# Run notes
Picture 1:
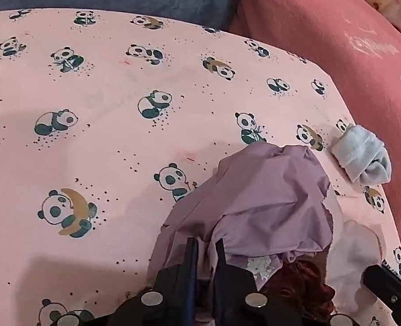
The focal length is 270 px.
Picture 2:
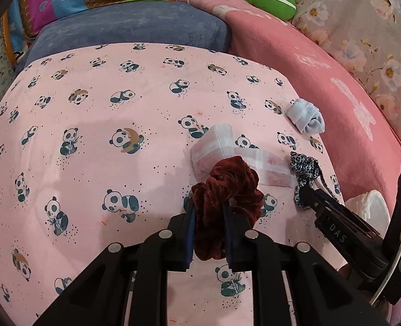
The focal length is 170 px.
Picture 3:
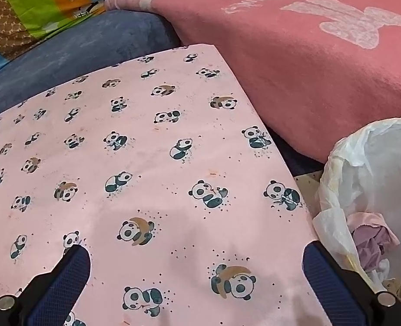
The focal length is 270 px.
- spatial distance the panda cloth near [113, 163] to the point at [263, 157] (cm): 17
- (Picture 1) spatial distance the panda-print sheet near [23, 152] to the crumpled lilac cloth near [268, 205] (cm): 16
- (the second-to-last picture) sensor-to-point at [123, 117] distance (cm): 18
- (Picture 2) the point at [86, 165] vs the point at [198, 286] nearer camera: point at [198, 286]
